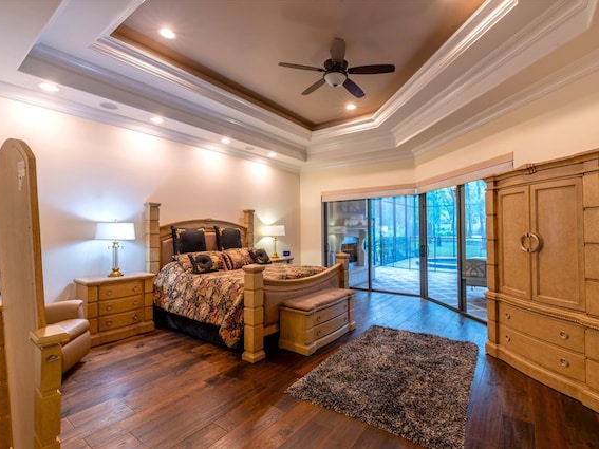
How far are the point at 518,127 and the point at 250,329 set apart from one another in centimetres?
364

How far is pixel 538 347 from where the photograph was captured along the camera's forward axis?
2416 millimetres

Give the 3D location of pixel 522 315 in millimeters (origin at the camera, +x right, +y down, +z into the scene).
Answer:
(2001, 815, 2581)

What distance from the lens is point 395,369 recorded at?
8.67 ft

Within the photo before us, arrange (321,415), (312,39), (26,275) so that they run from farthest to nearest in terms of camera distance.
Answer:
1. (312,39)
2. (321,415)
3. (26,275)

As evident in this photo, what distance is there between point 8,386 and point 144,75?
315 cm

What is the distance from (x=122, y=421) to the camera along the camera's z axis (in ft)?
6.75

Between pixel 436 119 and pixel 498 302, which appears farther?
pixel 436 119

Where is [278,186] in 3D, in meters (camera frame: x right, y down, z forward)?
(-0.44, -0.81, 6.40)

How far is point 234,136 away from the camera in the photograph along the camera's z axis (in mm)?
4768

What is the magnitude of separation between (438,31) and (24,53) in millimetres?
3729

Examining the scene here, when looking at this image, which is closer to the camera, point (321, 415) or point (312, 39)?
point (321, 415)

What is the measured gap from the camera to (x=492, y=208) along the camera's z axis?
2879 mm

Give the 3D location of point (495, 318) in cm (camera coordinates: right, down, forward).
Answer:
(196, 94, 288)

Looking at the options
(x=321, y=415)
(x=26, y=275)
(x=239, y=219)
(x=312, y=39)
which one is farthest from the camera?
(x=239, y=219)

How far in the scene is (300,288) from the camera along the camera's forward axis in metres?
3.49

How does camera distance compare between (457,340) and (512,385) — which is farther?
(457,340)

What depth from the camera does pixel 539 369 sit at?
2389mm

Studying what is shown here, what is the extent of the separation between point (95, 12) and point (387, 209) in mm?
5051

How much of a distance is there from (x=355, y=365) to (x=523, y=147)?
116 inches

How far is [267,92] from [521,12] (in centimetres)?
293

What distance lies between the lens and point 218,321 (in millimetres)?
3182

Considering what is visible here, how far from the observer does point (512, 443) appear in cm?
173
